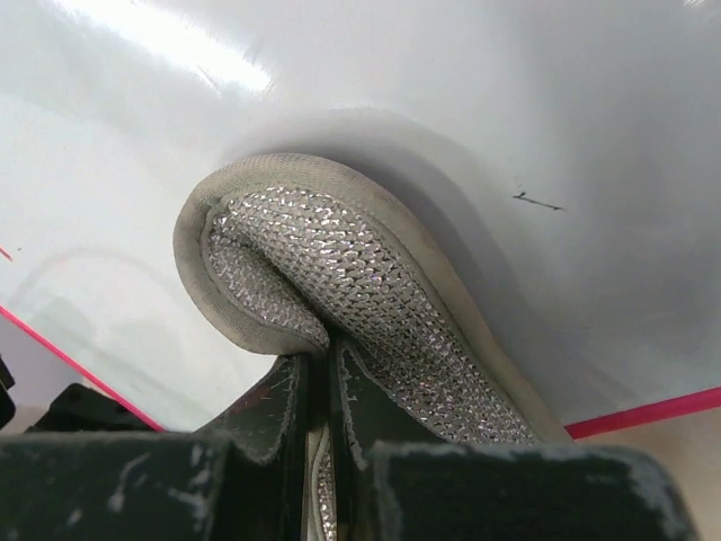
Relative to the camera, is the whiteboard at 559,102 farther off than the folded cloth at 332,254? True or false?
false
Checking: how far is pixel 341,36 from my camera right now? Reply in plain English.
The photo places pixel 341,36 at a depth of 10.3 centimeters.
Does the camera see pixel 327,355 from a shorter distance than pixel 49,148? True or false?
true
please estimate depth for pixel 514,169
Reply in plain English.
Measured from the camera, pixel 514,169 is 10.7 centimeters away.
Distance of pixel 248,258 from the lens? Reply in plain English.
The z-distance from the camera to pixel 248,258 is 12.7 centimeters.
Where along the depth axis is pixel 411,100, counting from the camera? Reply in plain English.
Seen from the camera, pixel 411,100 lies at a depth of 10.6 centimeters.
I want to know how far pixel 631,45 is from the camera. Reply in plain English.
From the lens, pixel 631,45 is about 8.7 centimeters away.
